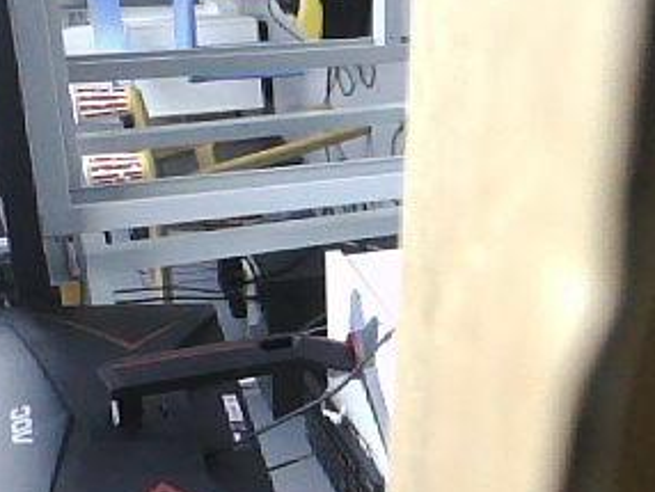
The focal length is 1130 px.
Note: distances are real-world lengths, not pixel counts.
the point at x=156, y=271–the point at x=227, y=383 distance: 0.5 m
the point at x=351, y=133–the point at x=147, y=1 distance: 2.0 m
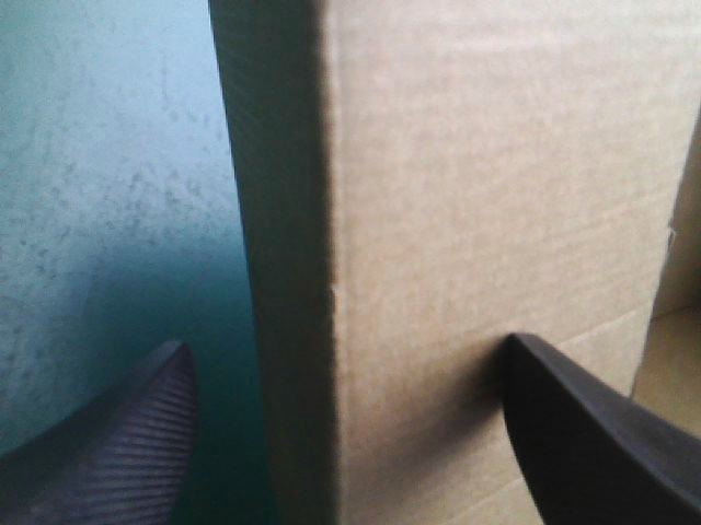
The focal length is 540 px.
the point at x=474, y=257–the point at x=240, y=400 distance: 0.2 m
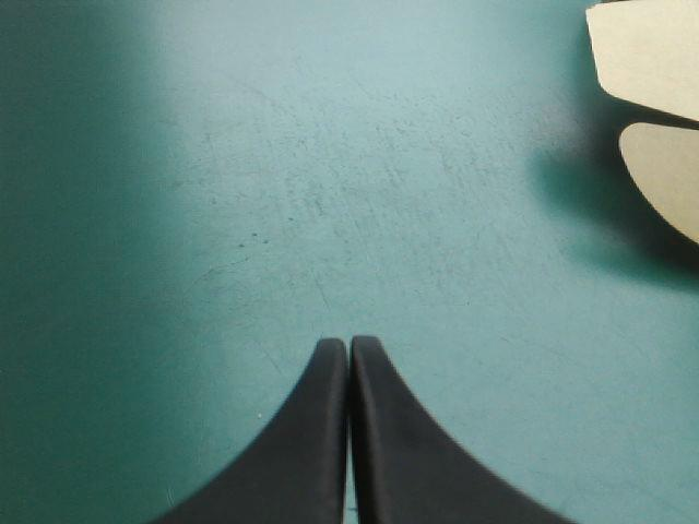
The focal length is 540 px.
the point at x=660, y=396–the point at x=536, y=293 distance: 0.1 m
